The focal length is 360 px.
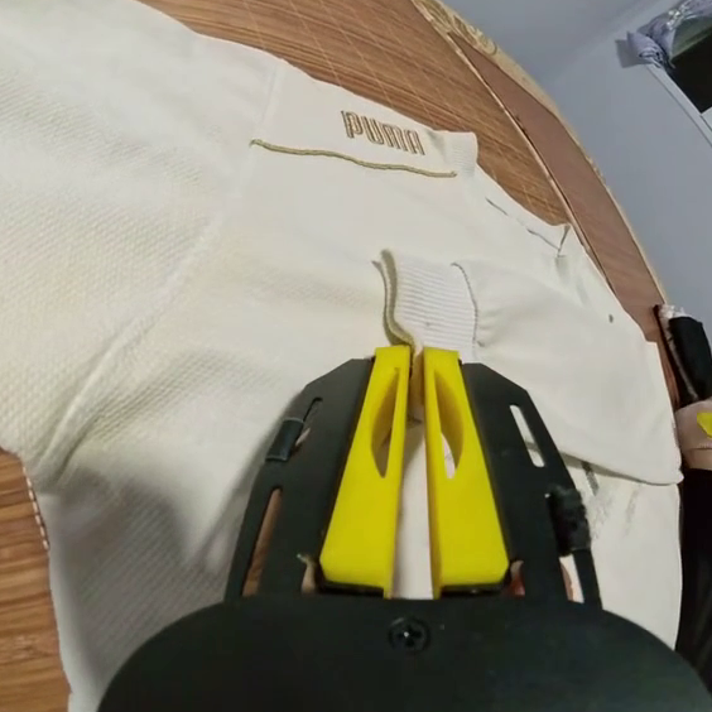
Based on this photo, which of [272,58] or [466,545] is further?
[272,58]

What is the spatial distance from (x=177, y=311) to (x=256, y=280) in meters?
0.038

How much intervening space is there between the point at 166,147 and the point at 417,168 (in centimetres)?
19.2

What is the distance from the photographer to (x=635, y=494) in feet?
0.961

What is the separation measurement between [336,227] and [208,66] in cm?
13.8

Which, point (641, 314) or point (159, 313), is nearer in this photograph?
point (159, 313)

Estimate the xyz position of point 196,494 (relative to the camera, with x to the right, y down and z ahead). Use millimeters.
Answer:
(-57, 48, 114)

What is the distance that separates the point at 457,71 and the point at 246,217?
597mm

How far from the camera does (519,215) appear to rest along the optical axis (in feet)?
1.144

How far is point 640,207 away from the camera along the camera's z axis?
138.9 centimetres

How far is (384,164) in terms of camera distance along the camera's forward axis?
0.788 ft

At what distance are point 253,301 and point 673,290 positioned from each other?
198.7cm

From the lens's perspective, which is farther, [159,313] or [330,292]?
[330,292]

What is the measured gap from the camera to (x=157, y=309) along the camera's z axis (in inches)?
4.97

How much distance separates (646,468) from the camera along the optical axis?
0.318 meters

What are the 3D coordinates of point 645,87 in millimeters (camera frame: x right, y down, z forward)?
(1649, -1634, 1279)

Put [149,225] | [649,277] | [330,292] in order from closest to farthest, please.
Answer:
1. [149,225]
2. [330,292]
3. [649,277]

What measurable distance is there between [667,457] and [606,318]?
8.80 inches

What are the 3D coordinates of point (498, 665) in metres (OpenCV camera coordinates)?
(0.019, 0.047, 0.038)

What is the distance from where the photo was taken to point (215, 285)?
0.143 m

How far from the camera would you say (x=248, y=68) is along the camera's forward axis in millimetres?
187

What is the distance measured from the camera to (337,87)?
237 mm

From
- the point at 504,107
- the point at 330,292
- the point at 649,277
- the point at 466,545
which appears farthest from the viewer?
the point at 649,277
